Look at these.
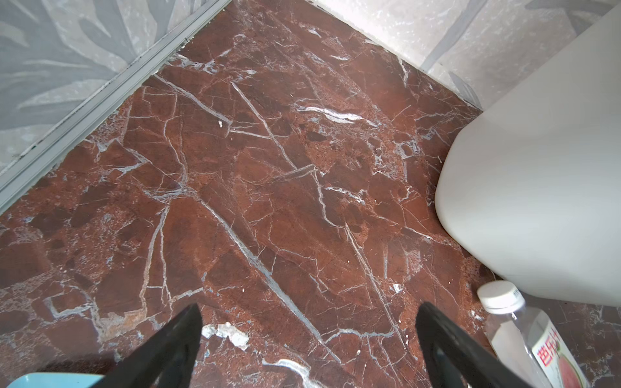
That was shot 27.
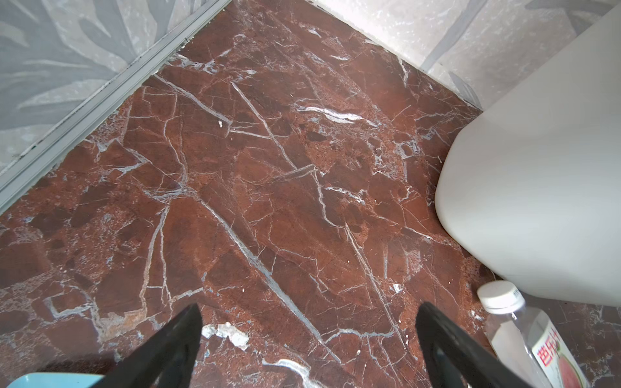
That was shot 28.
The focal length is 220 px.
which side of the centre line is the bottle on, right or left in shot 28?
right

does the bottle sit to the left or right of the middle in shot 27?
right

